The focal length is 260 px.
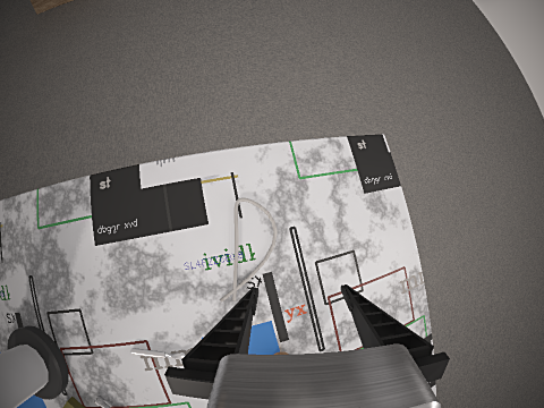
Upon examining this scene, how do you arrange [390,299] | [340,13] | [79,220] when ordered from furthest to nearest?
[340,13] → [390,299] → [79,220]

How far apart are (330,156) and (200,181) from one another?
0.159m

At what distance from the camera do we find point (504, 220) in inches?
49.28

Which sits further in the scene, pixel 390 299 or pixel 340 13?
pixel 340 13

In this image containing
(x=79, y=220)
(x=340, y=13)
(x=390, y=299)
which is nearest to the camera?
(x=79, y=220)

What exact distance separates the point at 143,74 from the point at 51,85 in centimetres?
49.6

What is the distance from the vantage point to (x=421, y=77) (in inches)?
51.53

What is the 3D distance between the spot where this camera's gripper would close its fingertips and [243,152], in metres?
0.178

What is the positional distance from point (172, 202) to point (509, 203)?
6.864ft

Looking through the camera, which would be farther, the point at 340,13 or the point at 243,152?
the point at 340,13

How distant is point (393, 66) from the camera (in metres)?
1.263

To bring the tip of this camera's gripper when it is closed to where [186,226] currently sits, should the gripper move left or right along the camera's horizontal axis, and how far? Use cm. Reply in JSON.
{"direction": "left", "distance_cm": 10.7}

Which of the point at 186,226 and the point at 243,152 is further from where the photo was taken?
the point at 243,152

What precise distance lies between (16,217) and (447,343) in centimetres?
157.5

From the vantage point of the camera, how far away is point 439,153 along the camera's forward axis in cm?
118.7

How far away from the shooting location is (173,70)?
37.50 inches

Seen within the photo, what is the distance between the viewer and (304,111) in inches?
40.91

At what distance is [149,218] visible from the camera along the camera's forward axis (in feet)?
0.823

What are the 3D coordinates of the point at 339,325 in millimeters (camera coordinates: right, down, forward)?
(77, 141, 269)

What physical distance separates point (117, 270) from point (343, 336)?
26.2 centimetres

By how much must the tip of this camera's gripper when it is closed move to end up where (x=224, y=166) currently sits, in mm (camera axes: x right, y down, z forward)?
(-70, -98, 117)

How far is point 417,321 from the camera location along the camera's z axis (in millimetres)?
292

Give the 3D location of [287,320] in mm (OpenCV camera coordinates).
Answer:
(15, 125, 259)

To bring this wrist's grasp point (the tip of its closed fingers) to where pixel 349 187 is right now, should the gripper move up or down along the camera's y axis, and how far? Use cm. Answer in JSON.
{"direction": "up", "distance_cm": 7.7}

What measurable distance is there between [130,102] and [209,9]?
68.2 cm

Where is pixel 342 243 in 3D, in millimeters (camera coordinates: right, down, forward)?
(82, 46, 291)

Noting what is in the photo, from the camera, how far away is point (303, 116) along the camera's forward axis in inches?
40.65
